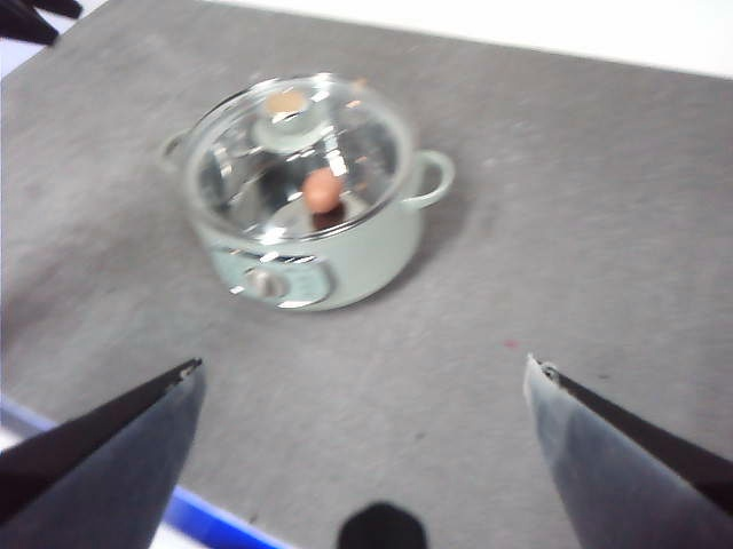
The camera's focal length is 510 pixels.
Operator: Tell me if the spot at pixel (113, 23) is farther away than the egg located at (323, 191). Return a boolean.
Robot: true
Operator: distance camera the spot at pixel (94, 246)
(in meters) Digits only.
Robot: 0.641
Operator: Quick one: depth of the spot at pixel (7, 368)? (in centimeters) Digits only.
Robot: 55.1
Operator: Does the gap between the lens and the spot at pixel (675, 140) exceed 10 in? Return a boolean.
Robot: true
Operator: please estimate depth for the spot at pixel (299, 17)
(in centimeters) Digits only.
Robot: 92.2
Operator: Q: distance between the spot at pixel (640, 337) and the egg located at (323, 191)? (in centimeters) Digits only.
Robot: 35.4
